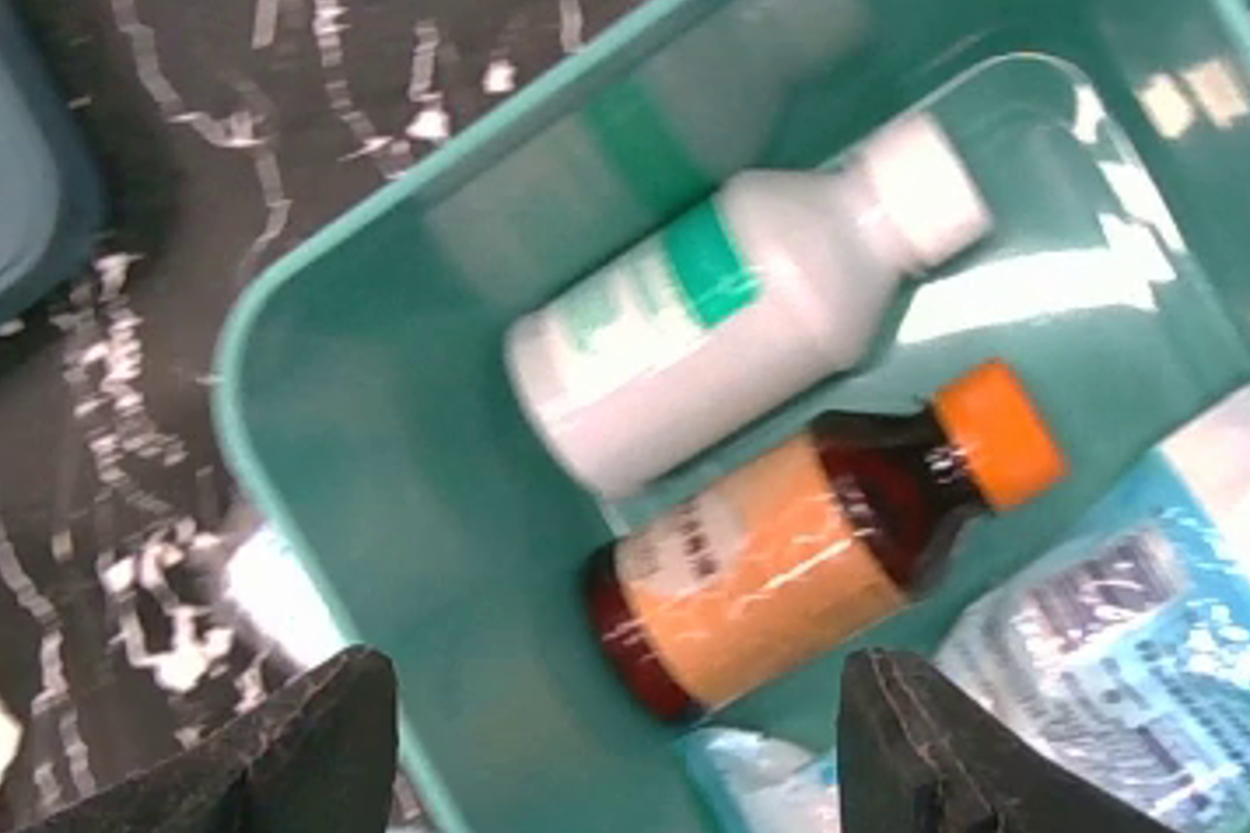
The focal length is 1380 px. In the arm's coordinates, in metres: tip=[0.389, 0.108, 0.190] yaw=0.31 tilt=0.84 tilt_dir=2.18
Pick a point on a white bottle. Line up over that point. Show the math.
White bottle: pixel (761, 292)
Spot straight below the gripper: (830, 550)
Offset right in the image ~ -0.013 m
Offset up in the image ~ 0.050 m
Image right, in the arm's axes = (cos(yaw), sin(yaw)) = (cos(0.31), sin(0.31)) = (0.952, 0.305)
Image up, in the arm's axes = (-sin(yaw), cos(yaw)) = (-0.305, 0.952)
Move = offset right * image right + offset up * image up = -0.013 * (0.952, 0.305) + 0.050 * (-0.305, 0.952) = (-0.028, 0.044) m
Target = tip + move = (0.389, 0.108) + (-0.028, 0.044) = (0.361, 0.152) m
Distance to move = sqrt((-0.028)**2 + 0.044**2) = 0.052 m
Lined up already (within 0.02 m)? 0.052 >= 0.02, so no
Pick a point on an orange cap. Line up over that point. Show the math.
Orange cap: pixel (985, 407)
Spot straight below the gripper: (830, 550)
Offset right in the image ~ 0.029 m
Offset up in the image ~ 0.028 m
Image right, in the arm's axes = (cos(yaw), sin(yaw)) = (cos(0.31), sin(0.31)) = (0.952, 0.305)
Image up, in the arm's axes = (-sin(yaw), cos(yaw)) = (-0.305, 0.952)
Move = offset right * image right + offset up * image up = 0.029 * (0.952, 0.305) + 0.028 * (-0.305, 0.952) = (0.019, 0.036) m
Target = tip + move = (0.389, 0.108) + (0.019, 0.036) = (0.408, 0.144) m
Distance to move = sqrt(0.019**2 + 0.036**2) = 0.041 m
Lined up already (within 0.02 m)? 0.041 >= 0.02, so no
